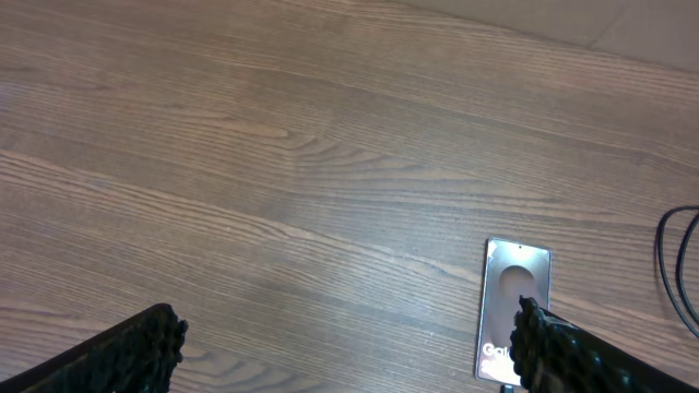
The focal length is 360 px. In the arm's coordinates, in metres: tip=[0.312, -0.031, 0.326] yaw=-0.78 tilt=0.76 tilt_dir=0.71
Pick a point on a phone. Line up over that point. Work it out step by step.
Phone: pixel (518, 262)
Spot straight below the gripper: (327, 310)
Error right in the image ~ 0.232 m
Error up in the image ~ 0.057 m
Image right, in the arm's axes = (cos(yaw), sin(yaw)) = (cos(-0.78), sin(-0.78)) = (0.711, -0.703)
Image up, in the arm's axes = (-sin(yaw), cos(yaw)) = (0.703, 0.711)
Move = error right * image right + error up * image up = 0.232 * (0.711, -0.703) + 0.057 * (0.703, 0.711) = (0.205, -0.123) m
Goal = tip + move = (0.312, -0.031) + (0.205, -0.123) = (0.517, -0.154) m
Length of the move = sqrt(0.205**2 + (-0.123)**2) = 0.239 m
Already lined up (within 0.02 m)? 0.239 >= 0.02, so no
